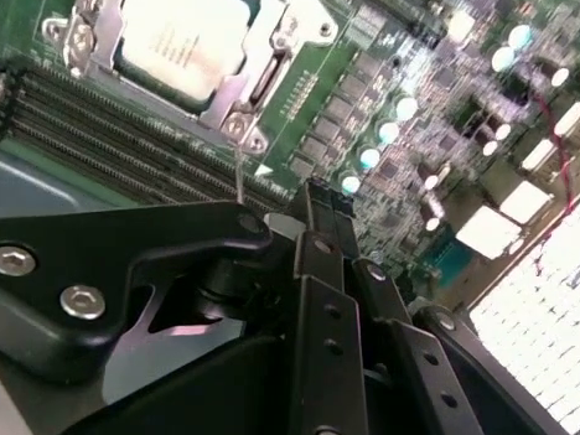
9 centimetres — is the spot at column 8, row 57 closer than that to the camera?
no
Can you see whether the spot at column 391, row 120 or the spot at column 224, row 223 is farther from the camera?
the spot at column 391, row 120
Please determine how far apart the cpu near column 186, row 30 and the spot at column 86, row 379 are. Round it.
15 centimetres
